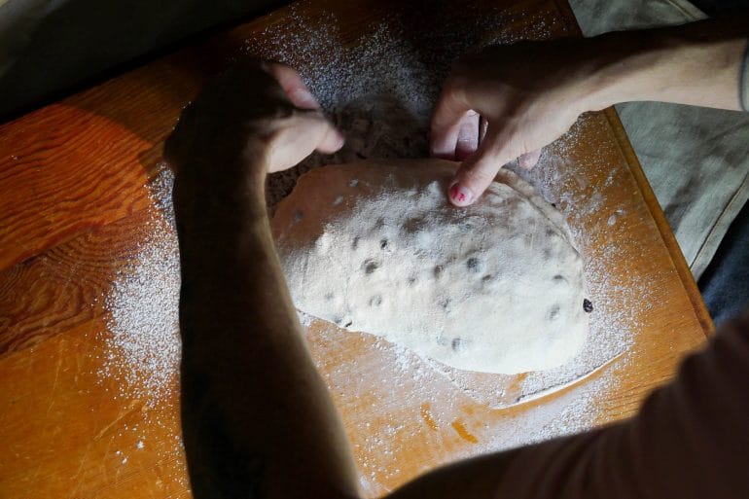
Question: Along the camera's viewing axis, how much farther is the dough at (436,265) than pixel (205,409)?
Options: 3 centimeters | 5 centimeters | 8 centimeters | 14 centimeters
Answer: 14 centimeters

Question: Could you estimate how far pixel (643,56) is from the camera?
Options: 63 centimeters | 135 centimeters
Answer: 63 centimeters

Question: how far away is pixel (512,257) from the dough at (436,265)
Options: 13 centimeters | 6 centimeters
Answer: 6 centimeters

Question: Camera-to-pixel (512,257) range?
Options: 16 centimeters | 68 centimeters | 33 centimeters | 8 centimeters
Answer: 68 centimeters

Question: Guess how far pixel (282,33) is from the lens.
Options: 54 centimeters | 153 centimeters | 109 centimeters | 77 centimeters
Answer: 77 centimeters

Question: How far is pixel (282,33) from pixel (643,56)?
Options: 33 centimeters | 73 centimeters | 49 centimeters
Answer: 33 centimeters

